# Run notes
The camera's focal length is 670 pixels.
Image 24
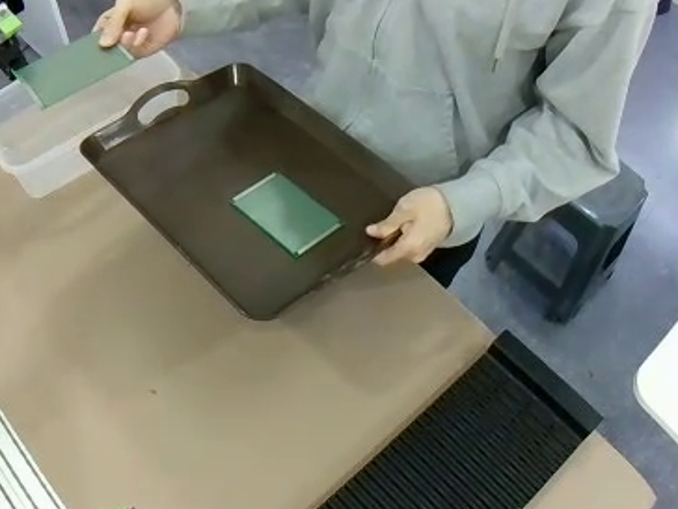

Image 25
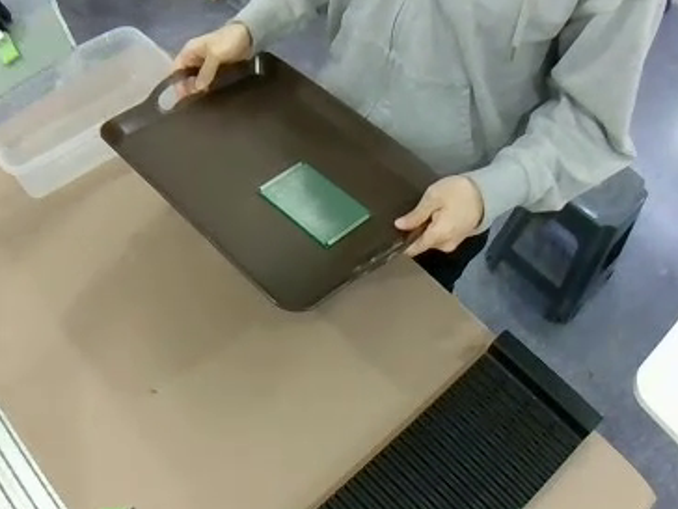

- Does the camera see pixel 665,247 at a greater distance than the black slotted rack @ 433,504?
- yes
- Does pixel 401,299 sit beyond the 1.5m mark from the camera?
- no
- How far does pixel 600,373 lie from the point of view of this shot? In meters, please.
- ~1.860m
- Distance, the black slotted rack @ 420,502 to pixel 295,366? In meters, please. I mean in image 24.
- ~0.246m
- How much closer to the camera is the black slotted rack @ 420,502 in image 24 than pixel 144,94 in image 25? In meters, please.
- 0.389m
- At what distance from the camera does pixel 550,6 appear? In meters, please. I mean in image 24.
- ~0.697m
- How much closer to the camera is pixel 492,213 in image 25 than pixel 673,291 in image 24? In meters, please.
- 1.247m
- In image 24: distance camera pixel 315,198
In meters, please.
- ~0.833m
